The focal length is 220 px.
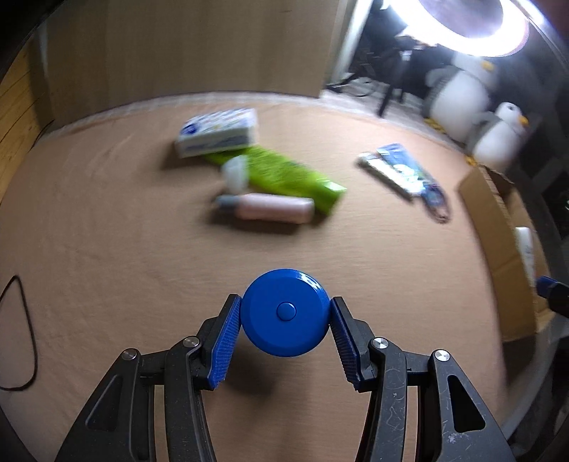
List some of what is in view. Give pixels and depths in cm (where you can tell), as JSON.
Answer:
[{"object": "round blue disc case", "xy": [284, 313], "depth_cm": 10.8}, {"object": "ring light", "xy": [462, 21]}, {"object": "black cable", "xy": [32, 334]}]

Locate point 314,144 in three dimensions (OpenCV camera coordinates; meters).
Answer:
(0.035, -0.117, 0.242)

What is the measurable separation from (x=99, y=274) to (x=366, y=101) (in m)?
0.51

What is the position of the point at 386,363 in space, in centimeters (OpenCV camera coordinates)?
(3.7, 4.4, 6.4)

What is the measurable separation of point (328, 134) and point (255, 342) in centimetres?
25.6

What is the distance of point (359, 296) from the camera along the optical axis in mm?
162

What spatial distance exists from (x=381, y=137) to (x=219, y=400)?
0.37 meters

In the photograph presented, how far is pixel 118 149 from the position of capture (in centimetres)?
19.7

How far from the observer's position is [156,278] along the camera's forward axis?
0.14 metres

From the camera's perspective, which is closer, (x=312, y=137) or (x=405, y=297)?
(x=405, y=297)

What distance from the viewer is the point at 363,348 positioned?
2.95 inches

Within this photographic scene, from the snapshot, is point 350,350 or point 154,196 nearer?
point 350,350

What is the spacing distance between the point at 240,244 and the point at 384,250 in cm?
12.7

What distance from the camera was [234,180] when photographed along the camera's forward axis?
0.577ft

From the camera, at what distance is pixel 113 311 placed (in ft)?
0.40

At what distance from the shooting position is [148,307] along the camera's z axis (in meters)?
0.13

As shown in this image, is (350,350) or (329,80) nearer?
(350,350)

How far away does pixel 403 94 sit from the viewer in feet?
1.27
